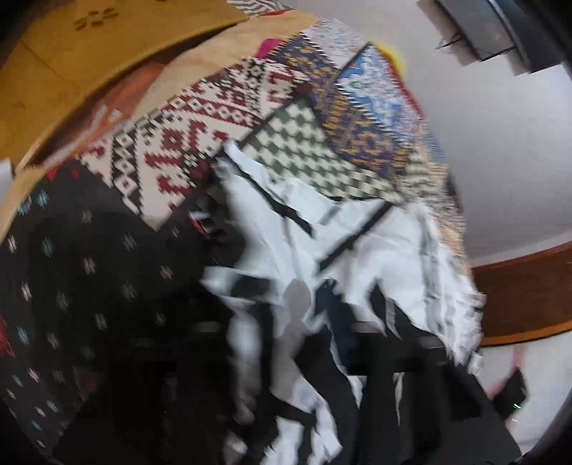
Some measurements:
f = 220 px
Next, the distance between point x=412, y=136 and point x=128, y=297.
a) 31.9 inches
b) 19.3 inches
b)
How far is point x=128, y=297 from me, looking through this camera?
a) 17.1 inches
b) 9.5 inches
c) 3.0 inches
d) 5.3 inches
c)
Which sits closer to the camera, point x=327, y=84 or point x=458, y=159, in this frame?
a) point x=458, y=159
b) point x=327, y=84
b)
How far away does point x=118, y=236 sit from the point where this was shot?
a) 3.2 inches
b) 1.8 inches
a)
How far from the camera would you say point x=376, y=90 is?
a) 25.5 inches
b) 53.3 inches
c) 12.2 inches
c)
Please tell me the depth of point x=134, y=316 as seen from the camera.
a) 2.8 inches
b) 1.8 inches
a)
please estimate depth for point x=412, y=136
a) 14.4 inches
b) 38.5 inches
c) 23.6 inches
a)
I need the actual distance from point x=327, y=84 to point x=458, y=159, not the on-screen one.
a) 29.0 inches
b) 15.5 inches
c) 100.7 inches
d) 54.0 inches
d)
